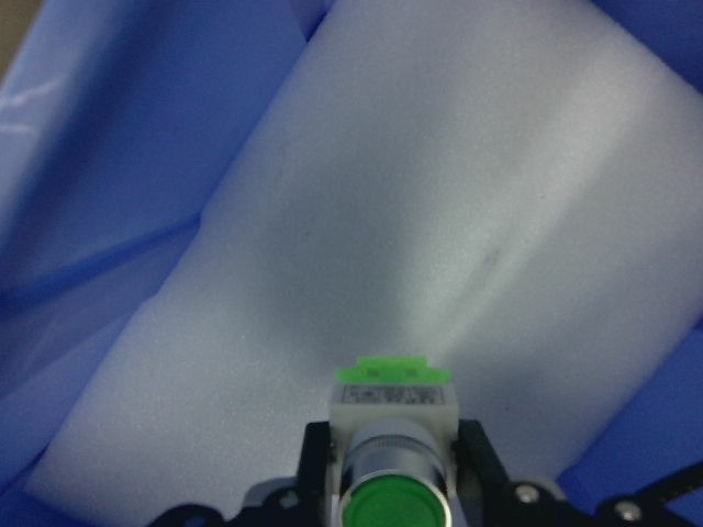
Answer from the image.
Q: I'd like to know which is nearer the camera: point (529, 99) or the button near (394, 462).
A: It looks like the button near (394, 462) is nearer.
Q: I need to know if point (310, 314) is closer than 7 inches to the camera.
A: No.
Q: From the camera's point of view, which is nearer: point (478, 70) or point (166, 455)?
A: It looks like point (478, 70) is nearer.
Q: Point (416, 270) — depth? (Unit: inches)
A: Depth: 8.6 inches.
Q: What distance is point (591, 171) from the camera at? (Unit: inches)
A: About 8.3 inches.
